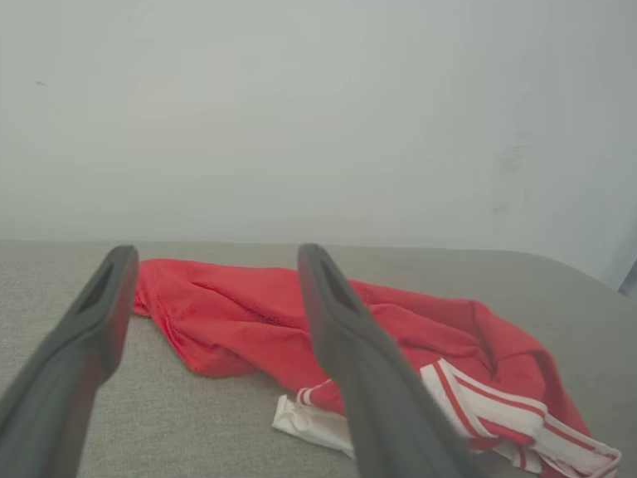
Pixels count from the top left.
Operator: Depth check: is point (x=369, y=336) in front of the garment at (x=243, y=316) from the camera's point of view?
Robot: Yes.
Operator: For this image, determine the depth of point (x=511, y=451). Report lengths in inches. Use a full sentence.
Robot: As far as I can tell, point (x=511, y=451) is 11.9 in from the camera.
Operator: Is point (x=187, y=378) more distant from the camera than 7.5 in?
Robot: Yes.
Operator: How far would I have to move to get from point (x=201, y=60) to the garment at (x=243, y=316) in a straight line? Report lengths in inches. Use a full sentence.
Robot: The segment joining point (x=201, y=60) and the garment at (x=243, y=316) has a length of 16.0 in.
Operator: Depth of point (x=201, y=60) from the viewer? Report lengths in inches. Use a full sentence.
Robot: From where the picture was taken, point (x=201, y=60) is about 21.7 in away.
